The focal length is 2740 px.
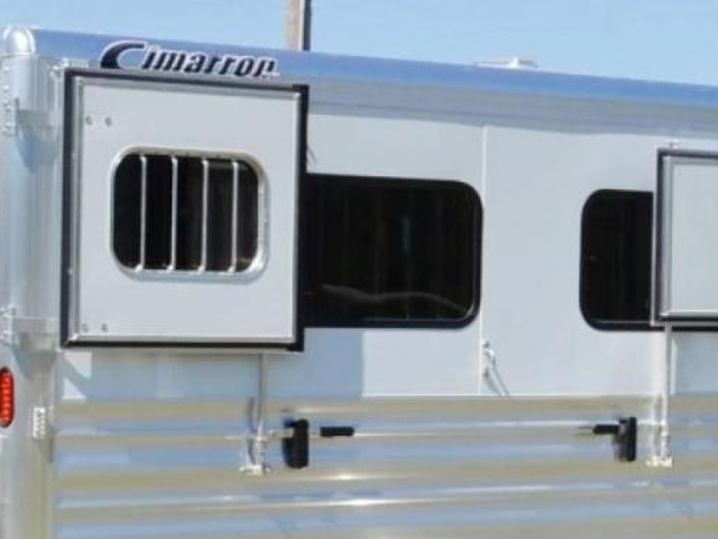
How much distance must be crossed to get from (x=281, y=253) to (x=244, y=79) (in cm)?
55

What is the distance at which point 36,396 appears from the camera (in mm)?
8160

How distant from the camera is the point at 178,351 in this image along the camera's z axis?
841 centimetres

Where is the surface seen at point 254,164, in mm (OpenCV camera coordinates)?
(-320, -324, 8532)

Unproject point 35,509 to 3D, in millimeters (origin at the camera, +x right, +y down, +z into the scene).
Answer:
(-949, 708, 8171)

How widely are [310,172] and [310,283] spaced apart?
35 centimetres

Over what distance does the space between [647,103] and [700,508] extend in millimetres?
1450

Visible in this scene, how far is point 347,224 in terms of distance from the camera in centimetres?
884

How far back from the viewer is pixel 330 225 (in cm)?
880

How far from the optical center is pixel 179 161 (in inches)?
332

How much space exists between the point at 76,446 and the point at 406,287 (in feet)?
4.39

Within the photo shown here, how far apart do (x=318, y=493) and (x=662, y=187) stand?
1.74 metres

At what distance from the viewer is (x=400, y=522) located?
8937 millimetres

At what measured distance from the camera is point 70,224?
8169 millimetres

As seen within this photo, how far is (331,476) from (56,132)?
4.79 feet

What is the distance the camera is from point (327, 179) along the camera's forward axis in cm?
877

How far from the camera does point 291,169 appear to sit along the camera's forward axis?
8583 mm

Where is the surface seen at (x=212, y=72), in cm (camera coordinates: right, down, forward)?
(-44, -60, 846)
